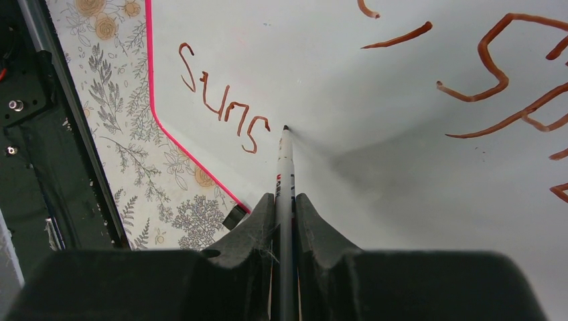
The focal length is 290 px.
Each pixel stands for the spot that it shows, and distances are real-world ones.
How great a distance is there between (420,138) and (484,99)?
0.103 ft

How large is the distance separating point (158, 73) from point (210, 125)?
0.06 metres

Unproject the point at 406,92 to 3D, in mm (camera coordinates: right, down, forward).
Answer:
(54, -32, 129)

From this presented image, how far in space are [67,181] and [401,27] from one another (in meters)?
0.38

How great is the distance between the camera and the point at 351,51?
134 millimetres

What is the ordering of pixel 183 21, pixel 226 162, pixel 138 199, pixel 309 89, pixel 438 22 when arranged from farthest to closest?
pixel 138 199 → pixel 226 162 → pixel 183 21 → pixel 309 89 → pixel 438 22

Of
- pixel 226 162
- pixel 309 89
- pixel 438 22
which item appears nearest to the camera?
pixel 438 22

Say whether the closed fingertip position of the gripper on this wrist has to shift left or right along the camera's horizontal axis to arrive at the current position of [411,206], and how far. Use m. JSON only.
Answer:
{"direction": "right", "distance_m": 0.071}

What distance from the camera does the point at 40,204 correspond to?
0.34 meters

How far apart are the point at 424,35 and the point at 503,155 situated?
6.0cm

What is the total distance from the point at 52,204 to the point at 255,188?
264 millimetres

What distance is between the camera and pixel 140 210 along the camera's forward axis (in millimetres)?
326

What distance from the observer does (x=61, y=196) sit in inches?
13.28

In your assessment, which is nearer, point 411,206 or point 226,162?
point 411,206

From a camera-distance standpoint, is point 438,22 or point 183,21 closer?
point 438,22

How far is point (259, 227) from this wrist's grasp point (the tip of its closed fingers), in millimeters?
53

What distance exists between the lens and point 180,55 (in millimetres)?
212

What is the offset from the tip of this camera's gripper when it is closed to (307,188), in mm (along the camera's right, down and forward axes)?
(15, 0, 60)

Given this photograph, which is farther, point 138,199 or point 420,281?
point 138,199

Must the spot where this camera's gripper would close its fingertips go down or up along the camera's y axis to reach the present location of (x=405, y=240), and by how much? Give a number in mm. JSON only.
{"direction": "down", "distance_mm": 29}

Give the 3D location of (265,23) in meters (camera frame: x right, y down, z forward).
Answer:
(-0.011, -0.075, 0.154)

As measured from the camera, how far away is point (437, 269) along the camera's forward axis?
3.2 centimetres

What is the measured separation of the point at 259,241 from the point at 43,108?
15.29 inches

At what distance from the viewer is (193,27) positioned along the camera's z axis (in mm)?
188

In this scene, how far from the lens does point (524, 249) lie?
0.447 ft

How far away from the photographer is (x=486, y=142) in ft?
0.40

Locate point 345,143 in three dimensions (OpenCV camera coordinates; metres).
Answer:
(0.033, -0.012, 0.166)
